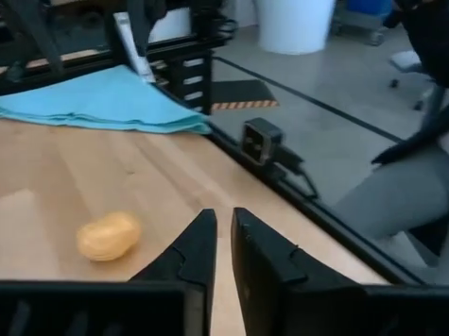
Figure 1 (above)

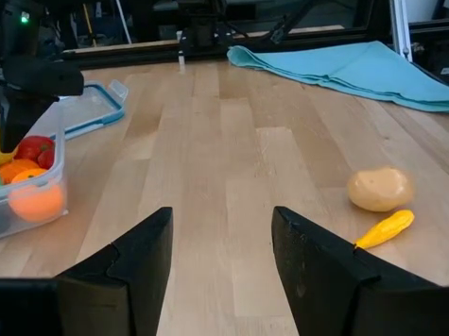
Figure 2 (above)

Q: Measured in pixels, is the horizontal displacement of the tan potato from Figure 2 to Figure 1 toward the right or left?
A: left
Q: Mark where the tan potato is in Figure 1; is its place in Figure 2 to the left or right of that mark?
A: right
